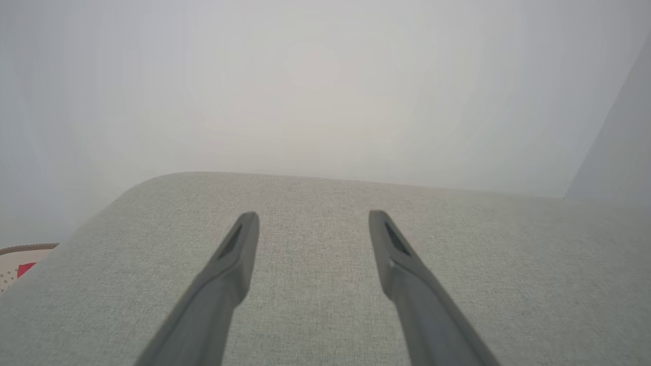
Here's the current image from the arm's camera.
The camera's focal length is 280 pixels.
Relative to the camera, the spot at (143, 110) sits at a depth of 25.3 in.
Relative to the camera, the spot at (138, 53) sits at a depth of 22.9 in.
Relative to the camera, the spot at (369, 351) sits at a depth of 8.8 in.
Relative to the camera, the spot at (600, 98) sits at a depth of 24.8 in.
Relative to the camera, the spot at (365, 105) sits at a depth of 25.2 in.
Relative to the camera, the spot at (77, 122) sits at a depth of 25.7 in.
